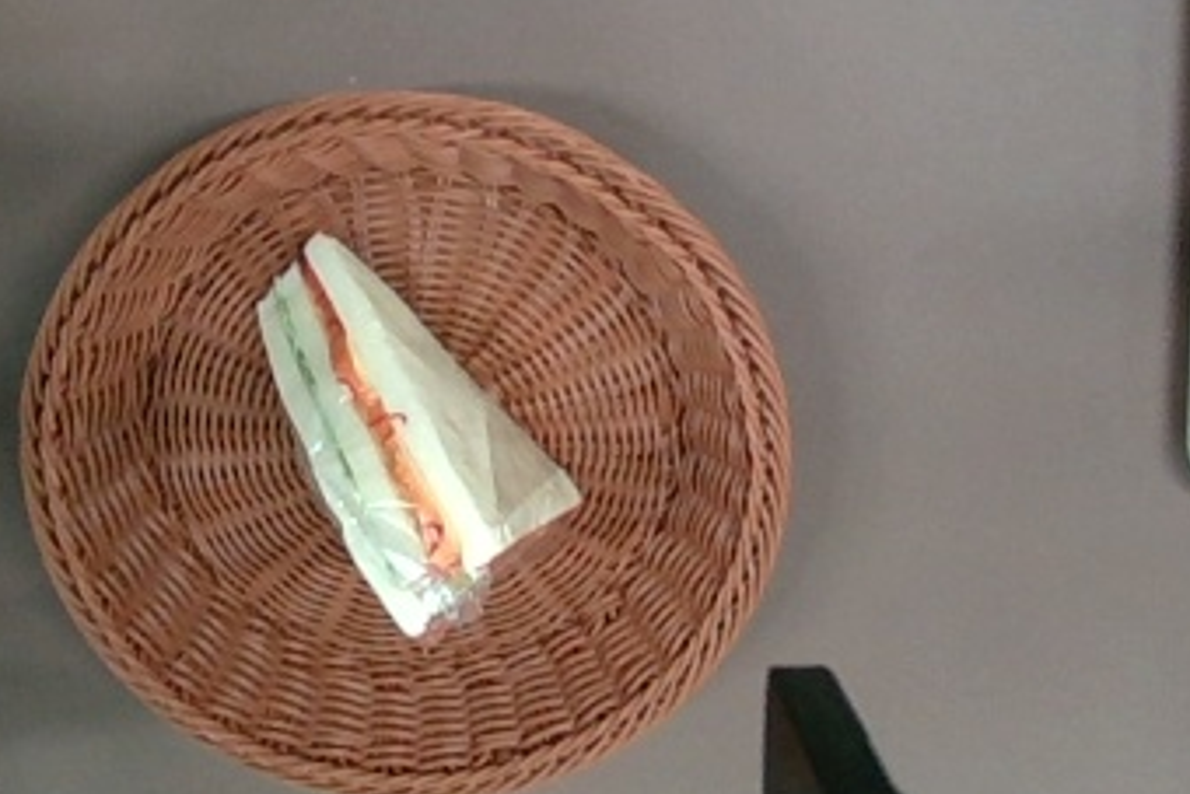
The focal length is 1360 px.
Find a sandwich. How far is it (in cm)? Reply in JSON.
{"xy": [439, 480], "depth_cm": 45.8}
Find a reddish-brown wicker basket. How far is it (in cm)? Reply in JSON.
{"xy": [547, 260], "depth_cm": 54.0}
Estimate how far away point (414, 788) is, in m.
0.55
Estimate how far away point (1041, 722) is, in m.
0.61
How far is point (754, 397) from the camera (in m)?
0.51
